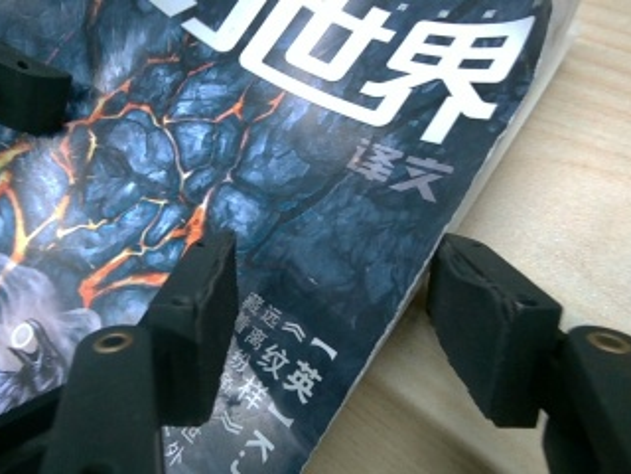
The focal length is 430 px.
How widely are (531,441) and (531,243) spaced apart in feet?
0.153

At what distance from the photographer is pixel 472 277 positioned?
76mm

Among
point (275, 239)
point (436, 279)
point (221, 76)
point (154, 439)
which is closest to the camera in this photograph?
point (154, 439)

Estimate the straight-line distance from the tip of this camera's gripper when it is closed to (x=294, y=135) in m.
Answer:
0.042

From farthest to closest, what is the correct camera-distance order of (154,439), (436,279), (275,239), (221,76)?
(221,76) > (275,239) > (436,279) > (154,439)

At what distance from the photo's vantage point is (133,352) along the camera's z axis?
0.062 meters

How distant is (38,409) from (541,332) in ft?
0.251

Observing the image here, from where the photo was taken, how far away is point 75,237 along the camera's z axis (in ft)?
0.432

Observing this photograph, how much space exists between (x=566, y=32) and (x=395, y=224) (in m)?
0.081

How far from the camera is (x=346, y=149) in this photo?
4.92 inches

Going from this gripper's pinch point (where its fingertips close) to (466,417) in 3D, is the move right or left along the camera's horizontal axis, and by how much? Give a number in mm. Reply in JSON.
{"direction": "right", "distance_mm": 31}

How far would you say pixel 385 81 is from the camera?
131mm

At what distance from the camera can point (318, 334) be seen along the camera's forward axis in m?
0.107

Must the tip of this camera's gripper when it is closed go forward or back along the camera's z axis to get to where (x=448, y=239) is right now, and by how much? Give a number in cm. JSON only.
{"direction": "back", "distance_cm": 2.3}

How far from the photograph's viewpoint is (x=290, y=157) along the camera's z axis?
0.127 m

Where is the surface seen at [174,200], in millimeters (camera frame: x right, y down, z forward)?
(-43, -11, 129)

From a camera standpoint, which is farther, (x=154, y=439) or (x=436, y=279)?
(x=436, y=279)

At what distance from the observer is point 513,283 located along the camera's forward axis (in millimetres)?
72

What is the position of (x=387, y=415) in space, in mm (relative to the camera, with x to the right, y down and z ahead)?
(17, 43, 103)

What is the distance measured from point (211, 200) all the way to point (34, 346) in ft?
0.219

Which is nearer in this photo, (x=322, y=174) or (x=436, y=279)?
(x=436, y=279)

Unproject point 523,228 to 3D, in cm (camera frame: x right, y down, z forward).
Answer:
(5.4, -0.2, 11.3)

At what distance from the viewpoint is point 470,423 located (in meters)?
0.099

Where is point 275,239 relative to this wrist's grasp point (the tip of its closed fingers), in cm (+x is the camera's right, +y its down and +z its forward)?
(-1.5, -0.6, 0.5)

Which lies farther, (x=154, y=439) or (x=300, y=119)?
(x=300, y=119)

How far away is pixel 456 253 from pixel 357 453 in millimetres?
53
